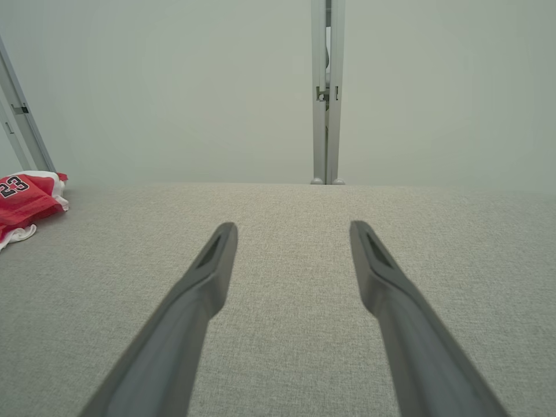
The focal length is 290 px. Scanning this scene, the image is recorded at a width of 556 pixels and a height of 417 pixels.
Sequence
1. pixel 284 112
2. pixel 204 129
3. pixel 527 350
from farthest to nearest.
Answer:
1. pixel 204 129
2. pixel 284 112
3. pixel 527 350

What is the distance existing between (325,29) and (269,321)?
706 millimetres

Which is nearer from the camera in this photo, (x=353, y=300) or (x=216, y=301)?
(x=216, y=301)

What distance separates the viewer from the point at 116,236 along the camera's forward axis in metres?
0.388

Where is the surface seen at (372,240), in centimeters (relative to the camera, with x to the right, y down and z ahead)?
(3.1, 1.1, 9.5)

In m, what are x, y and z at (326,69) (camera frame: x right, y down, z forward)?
(0.125, -0.359, 0.732)

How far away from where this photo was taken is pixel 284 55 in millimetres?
734

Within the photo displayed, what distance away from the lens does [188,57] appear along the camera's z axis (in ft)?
2.567

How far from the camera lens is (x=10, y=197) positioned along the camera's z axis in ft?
1.289

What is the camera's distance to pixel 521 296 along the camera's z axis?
0.840 ft

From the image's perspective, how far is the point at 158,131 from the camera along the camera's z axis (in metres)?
0.906

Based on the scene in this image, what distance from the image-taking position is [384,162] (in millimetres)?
808

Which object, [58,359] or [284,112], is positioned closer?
[58,359]

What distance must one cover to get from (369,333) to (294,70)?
27.26 inches

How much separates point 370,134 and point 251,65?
0.373m

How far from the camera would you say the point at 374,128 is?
2.530ft

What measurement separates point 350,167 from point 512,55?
0.452m

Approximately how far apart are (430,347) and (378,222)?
13.02 inches

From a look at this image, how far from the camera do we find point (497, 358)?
0.210 m

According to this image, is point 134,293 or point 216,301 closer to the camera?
point 216,301

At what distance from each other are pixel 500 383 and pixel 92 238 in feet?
1.514

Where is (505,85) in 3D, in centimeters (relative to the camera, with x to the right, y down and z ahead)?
(54.1, -29.3, 65.2)

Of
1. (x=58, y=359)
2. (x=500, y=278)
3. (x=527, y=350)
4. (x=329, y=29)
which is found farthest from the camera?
(x=329, y=29)
